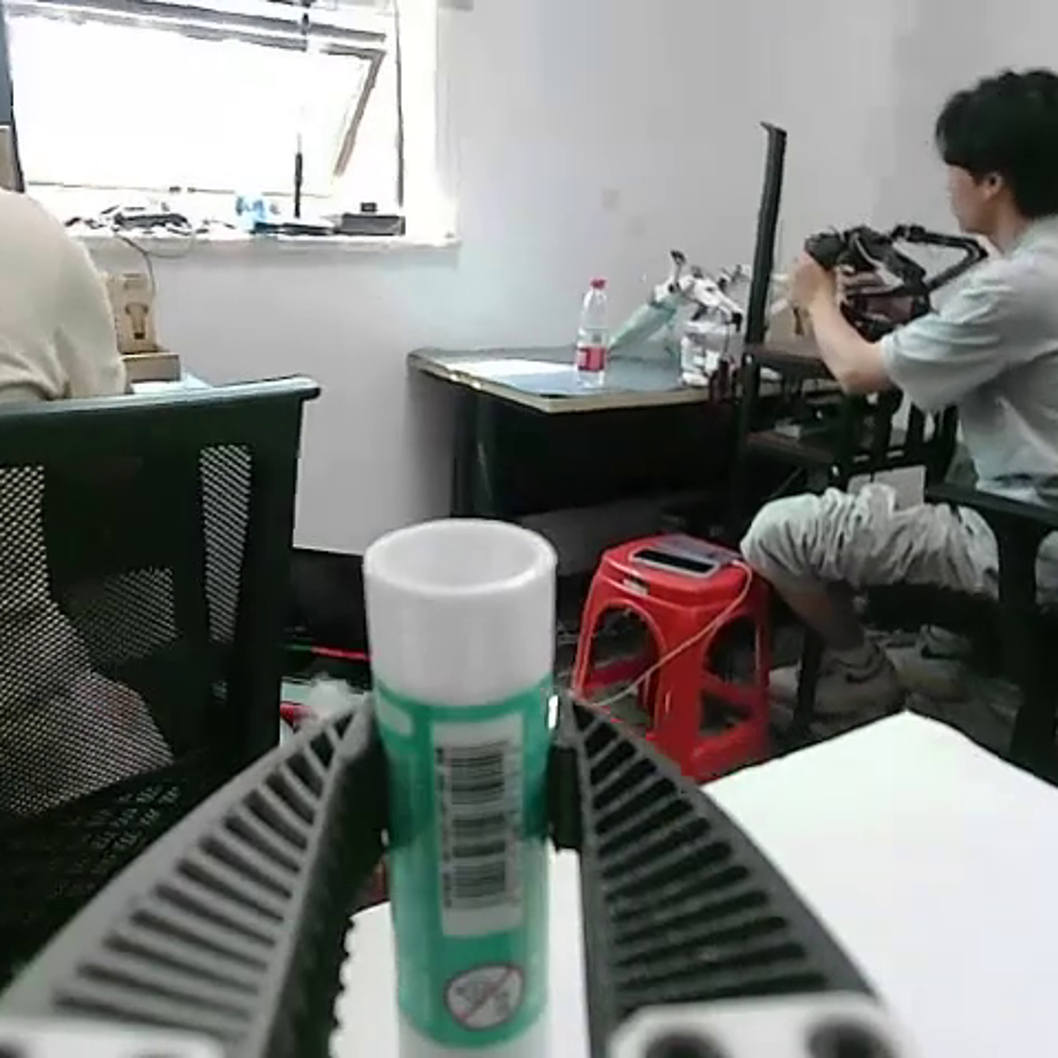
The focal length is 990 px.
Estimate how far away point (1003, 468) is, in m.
1.77
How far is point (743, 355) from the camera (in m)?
2.22
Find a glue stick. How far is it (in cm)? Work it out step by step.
Position in the image: (459, 772)
Opposite edges: (391, 789), (545, 789)
Apparent size = 545 − 391 = 154 px
Real size ≈ 1.8 cm
Depth = focal length × real size / apparent size = 990 × 1.8 / 154 = 11.6 cm
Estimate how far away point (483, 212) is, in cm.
249.8
